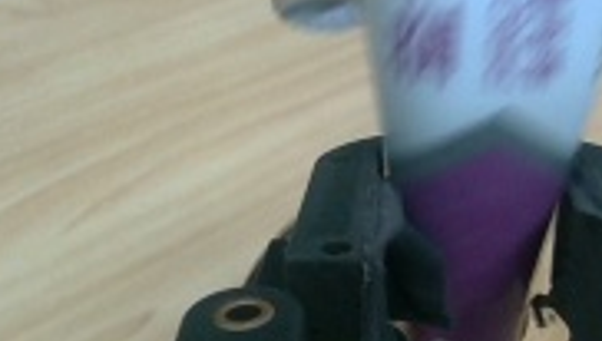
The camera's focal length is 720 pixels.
**The spot at 358,41 is it farther from camera than the spot at 504,259?**
Yes

**What is the depth value of the spot at 57,187? [inches] Just the number.**
10.7

**Give me the depth of the white-and-purple tube at 484,31. [inches] Just the number.**
3.1

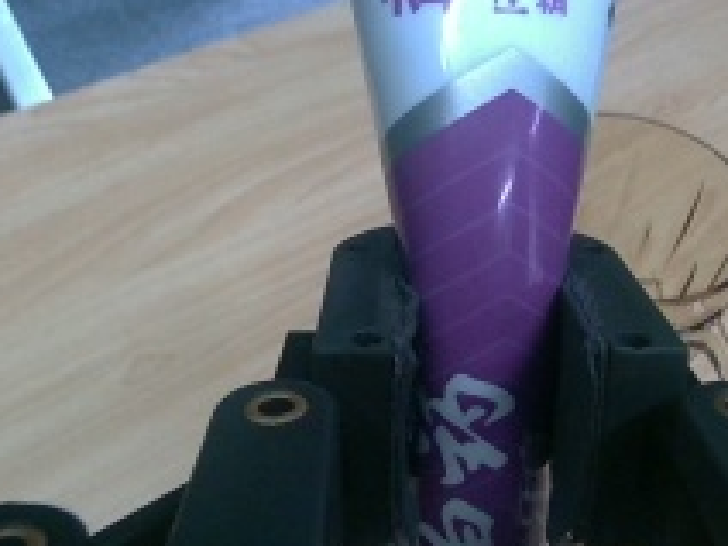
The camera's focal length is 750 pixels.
**The toothpaste tube at 492,166 is it farther from camera than the spot at 8,97?**
No

**What is the depth value of the spot at 176,128? [inches] Just the number.**
15.5

**Give me the depth of the spot at 22,214. [inches] Just the number.**
14.0

